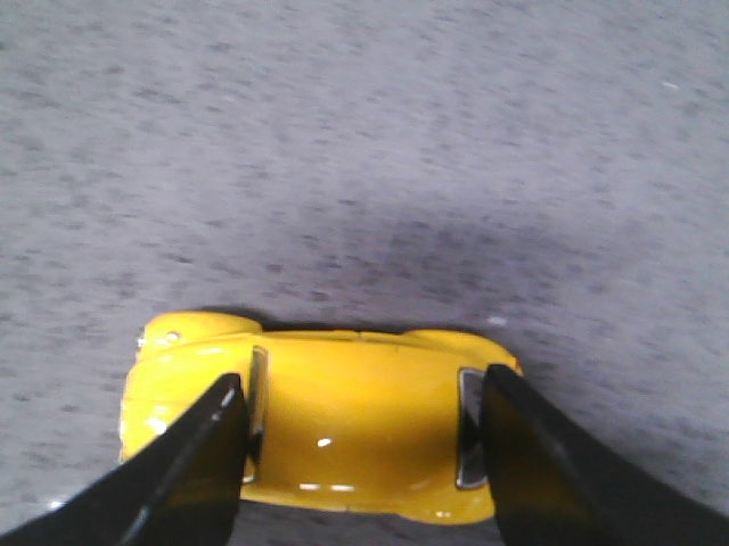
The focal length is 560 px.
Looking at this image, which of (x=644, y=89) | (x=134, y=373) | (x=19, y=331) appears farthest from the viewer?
(x=644, y=89)

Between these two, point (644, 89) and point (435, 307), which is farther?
point (644, 89)

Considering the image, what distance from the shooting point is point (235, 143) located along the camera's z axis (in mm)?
173

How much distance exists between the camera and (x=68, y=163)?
169 mm

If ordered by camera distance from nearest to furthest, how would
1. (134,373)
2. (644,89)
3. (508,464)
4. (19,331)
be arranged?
(508,464), (134,373), (19,331), (644,89)

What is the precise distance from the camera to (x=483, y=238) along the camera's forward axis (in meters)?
0.169

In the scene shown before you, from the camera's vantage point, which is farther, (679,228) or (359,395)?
(679,228)

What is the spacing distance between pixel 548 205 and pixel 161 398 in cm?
12.2

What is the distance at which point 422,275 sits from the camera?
165mm

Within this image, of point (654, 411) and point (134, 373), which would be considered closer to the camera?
point (134, 373)

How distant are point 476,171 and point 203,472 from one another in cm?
12.3

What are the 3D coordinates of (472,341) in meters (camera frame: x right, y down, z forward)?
(0.028, 0.020, 0.139)

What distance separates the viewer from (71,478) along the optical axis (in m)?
0.146

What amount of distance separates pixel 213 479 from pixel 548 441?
5.2 centimetres

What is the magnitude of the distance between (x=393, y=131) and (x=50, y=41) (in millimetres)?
112

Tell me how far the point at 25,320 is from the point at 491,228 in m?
0.136

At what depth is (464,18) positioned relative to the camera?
0.615 feet

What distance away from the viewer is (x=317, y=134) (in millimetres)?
175

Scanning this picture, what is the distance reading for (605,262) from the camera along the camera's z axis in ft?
0.554

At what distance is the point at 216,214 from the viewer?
0.548 feet

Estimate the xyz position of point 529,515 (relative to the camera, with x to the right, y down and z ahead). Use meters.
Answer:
(0.026, 0.040, 0.089)

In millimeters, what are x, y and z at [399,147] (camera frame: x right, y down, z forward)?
(12, -35, 175)
